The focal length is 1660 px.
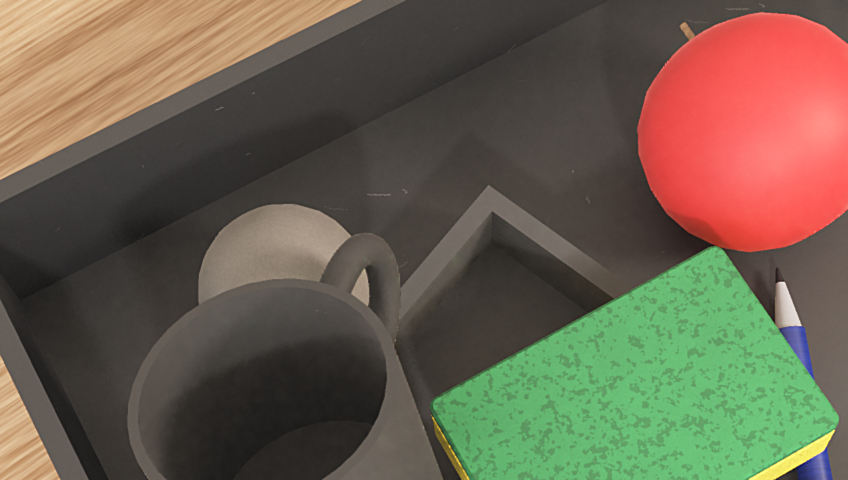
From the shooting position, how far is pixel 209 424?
49.8 centimetres

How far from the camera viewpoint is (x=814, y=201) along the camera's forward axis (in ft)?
1.726

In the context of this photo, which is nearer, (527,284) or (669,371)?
(669,371)

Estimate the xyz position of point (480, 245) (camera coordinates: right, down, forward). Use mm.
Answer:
(19, 2, 572)

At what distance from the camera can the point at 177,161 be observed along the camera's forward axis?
55.4cm

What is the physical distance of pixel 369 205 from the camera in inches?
23.31

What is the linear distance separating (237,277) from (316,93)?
76 mm

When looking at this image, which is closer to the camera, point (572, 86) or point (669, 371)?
point (669, 371)

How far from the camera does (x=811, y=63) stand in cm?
52.1

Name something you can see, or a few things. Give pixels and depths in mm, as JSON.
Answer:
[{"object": "sponge", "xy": [645, 392], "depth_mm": 502}]

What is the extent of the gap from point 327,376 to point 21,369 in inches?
3.60

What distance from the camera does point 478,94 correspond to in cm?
60.8

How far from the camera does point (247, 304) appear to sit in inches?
18.72

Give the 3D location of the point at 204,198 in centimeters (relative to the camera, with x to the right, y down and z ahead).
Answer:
(-7.8, -1.5, 58.8)

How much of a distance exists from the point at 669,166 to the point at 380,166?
114mm

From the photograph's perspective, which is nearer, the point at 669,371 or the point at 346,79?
the point at 669,371

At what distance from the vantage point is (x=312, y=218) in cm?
53.8

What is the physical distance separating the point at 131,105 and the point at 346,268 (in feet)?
0.548
